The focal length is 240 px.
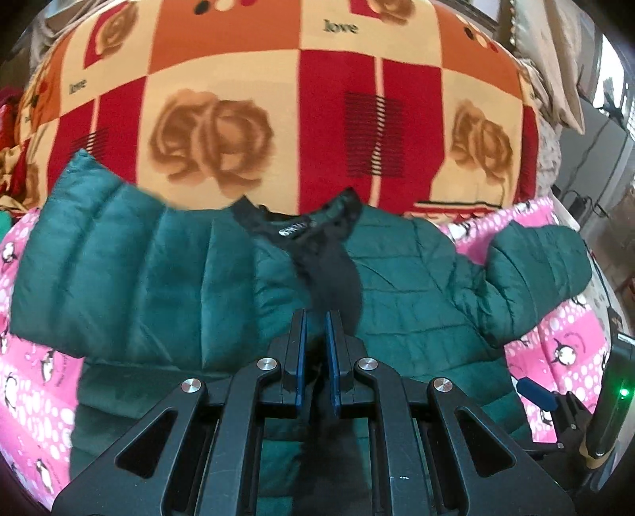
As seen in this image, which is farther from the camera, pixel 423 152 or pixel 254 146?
pixel 423 152

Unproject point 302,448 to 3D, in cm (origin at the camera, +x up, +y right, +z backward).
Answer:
(-13.4, -0.9, -13.7)

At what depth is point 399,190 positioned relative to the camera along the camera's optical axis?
0.375 metres

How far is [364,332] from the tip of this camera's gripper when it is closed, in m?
0.110

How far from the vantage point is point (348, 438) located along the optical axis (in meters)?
0.146

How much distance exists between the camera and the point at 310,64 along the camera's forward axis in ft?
0.939

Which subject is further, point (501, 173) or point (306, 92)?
point (501, 173)

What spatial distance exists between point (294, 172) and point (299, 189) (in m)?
0.028

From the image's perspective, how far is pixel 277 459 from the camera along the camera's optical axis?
12.9 cm

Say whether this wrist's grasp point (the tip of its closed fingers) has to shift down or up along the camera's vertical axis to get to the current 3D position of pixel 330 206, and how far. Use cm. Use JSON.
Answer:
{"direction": "up", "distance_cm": 11.1}

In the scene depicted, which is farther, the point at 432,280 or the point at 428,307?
the point at 432,280

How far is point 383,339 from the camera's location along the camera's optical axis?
220 millimetres

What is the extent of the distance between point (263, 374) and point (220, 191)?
0.322 metres

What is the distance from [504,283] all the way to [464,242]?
0.154 metres

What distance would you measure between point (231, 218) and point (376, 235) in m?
0.191

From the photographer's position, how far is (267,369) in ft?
0.227

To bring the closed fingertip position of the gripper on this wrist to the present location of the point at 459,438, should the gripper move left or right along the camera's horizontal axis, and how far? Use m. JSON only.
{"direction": "right", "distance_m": 0.035}

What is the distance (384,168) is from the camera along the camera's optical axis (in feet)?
1.187

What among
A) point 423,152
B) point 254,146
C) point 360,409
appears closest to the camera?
point 360,409

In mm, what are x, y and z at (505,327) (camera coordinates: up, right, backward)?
(-76, 216, -207)

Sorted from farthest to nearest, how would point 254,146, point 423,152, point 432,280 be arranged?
point 423,152 > point 254,146 > point 432,280

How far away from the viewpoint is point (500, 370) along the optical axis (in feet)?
0.641

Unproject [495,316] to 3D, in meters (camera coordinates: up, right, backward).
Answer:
(-0.064, 0.205, -0.217)

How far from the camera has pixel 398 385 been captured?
63mm

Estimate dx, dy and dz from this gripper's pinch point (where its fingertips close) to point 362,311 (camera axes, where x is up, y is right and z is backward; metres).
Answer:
(-0.017, 0.049, -0.111)

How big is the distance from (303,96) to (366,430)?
0.410m

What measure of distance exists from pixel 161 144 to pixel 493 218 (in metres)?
0.592
